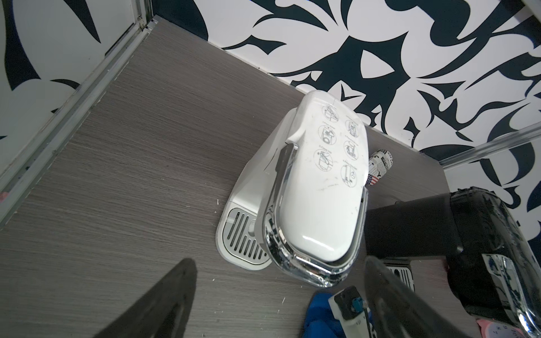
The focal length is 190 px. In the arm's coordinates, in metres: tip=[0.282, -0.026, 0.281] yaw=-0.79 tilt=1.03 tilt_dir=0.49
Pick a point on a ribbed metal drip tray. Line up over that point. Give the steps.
Ribbed metal drip tray: pixel (241, 244)
Spot straight below the gripper: (206, 271)
Gap right in the picture ≈ 0.049 m
Gap up in the picture ≈ 0.039 m
Picture right, in the arm's axes = (cos(yaw), sin(yaw)) = (cos(-0.79), sin(-0.79)) = (0.704, -0.710)
Picture up, in the arm's axes = (-sin(yaw), cos(yaw)) = (0.710, 0.704)
Move = gap right × picture right + gap up × picture up = 0.049 × (0.704, -0.710) + 0.039 × (0.710, 0.704) = (0.062, -0.007) m
Goal = tip + move = (0.282, -0.026) + (0.062, -0.007) = (0.344, -0.033) m
Distance to move = √(0.062² + (-0.007)²) = 0.062 m
Lined up to begin with (within 0.02 m)? 0.062 ≥ 0.02, so no
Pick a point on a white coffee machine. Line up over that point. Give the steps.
White coffee machine: pixel (292, 220)
Spot straight below the gripper: (206, 271)
Gap right in the picture ≈ 0.032 m
Gap up in the picture ≈ 0.034 m
Picture right, in the arm's axes = (cos(yaw), sin(yaw)) = (cos(-0.79), sin(-0.79)) = (0.704, -0.710)
Picture up, in the arm's axes = (-sin(yaw), cos(yaw)) = (0.710, 0.704)
Move = gap right × picture right + gap up × picture up = 0.032 × (0.704, -0.710) + 0.034 × (0.710, 0.704) = (0.047, 0.001) m
Goal = tip + move = (0.282, -0.026) + (0.047, 0.001) = (0.329, -0.025) m
Distance to move = √(0.047² + 0.001²) = 0.047 m
Lined up to begin with (within 0.02 m)? 0.047 ≥ 0.02, so no
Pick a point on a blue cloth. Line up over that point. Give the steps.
Blue cloth: pixel (322, 326)
Spot straight below the gripper: (206, 271)
Gap right in the picture ≈ 0.200 m
Gap up in the picture ≈ -0.079 m
Picture right, in the arm's axes = (cos(yaw), sin(yaw)) = (cos(-0.79), sin(-0.79)) = (0.704, -0.710)
Picture up, in the arm's axes = (-sin(yaw), cos(yaw)) = (0.710, 0.704)
Move = gap right × picture right + gap up × picture up = 0.200 × (0.704, -0.710) + (-0.079) × (0.710, 0.704) = (0.085, -0.198) m
Goal = tip + move = (0.282, -0.026) + (0.085, -0.198) = (0.367, -0.224) m
Distance to move = √(0.085² + (-0.198)²) = 0.215 m
Lined up to begin with (within 0.02 m)? 0.215 ≥ 0.02, so no
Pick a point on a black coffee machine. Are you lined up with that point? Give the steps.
Black coffee machine: pixel (461, 226)
Spot straight below the gripper: (206, 271)
Gap right in the picture ≈ 0.382 m
Gap up in the picture ≈ 0.062 m
Picture right, in the arm's axes = (cos(yaw), sin(yaw)) = (cos(-0.79), sin(-0.79)) = (0.704, -0.710)
Picture up, in the arm's axes = (-sin(yaw), cos(yaw)) = (0.710, 0.704)
Move = gap right × picture right + gap up × picture up = 0.382 × (0.704, -0.710) + 0.062 × (0.710, 0.704) = (0.313, -0.228) m
Goal = tip + move = (0.282, -0.026) + (0.313, -0.228) = (0.595, -0.254) m
Distance to move = √(0.313² + (-0.228)²) = 0.387 m
Lined up (within 0.02 m)? 0.387 ≥ 0.02, so no
